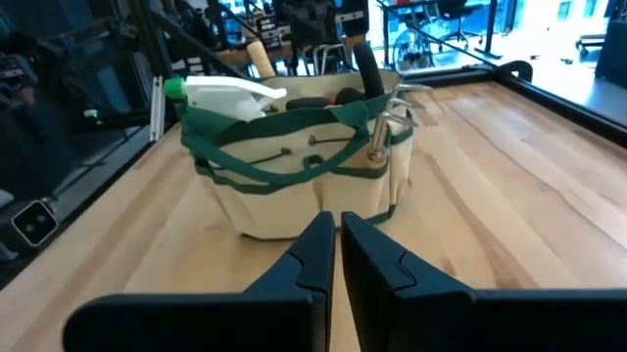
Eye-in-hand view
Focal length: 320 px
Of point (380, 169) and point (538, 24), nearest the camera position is point (380, 169).
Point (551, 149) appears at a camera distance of 16.5 in.
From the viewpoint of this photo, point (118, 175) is 21.1 in away.
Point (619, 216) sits 11.8 in from the camera.
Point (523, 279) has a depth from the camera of 10.1 in.
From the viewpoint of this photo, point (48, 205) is 15.4 in away.
